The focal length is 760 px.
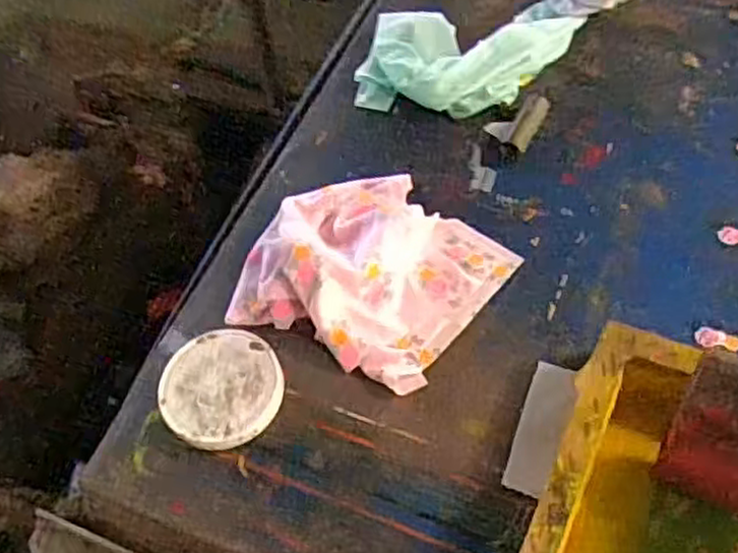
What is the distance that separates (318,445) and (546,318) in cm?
20.5

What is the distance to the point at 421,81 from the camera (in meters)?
0.748

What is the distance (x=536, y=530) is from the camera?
1.544ft

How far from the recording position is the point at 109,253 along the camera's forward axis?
2.192 metres

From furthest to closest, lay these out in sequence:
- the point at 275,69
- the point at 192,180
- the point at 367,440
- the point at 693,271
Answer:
the point at 192,180, the point at 275,69, the point at 693,271, the point at 367,440

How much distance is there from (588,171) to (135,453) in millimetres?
454

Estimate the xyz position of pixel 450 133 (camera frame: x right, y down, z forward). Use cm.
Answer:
(7.8, -13.7, 72.5)

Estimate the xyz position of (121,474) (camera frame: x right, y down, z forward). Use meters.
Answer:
(-0.185, 0.148, 0.566)

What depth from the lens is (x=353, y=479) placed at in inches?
21.54

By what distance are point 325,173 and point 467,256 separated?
6.71 inches

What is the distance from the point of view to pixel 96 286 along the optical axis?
215.6cm

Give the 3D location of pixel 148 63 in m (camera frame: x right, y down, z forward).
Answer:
(-0.717, -0.694, 2.469)

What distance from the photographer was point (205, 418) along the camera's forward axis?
56.6 cm

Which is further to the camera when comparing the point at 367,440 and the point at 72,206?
the point at 72,206

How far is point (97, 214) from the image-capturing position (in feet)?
7.148

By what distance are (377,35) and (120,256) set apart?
159.4 cm

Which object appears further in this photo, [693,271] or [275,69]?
[275,69]

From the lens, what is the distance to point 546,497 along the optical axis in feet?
1.579

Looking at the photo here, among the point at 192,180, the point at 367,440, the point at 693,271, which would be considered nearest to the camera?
the point at 367,440

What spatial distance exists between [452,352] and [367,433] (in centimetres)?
9.3

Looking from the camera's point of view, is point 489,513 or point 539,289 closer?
point 489,513

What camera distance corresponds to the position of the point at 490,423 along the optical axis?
0.557m

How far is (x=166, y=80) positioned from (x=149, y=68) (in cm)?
6.5
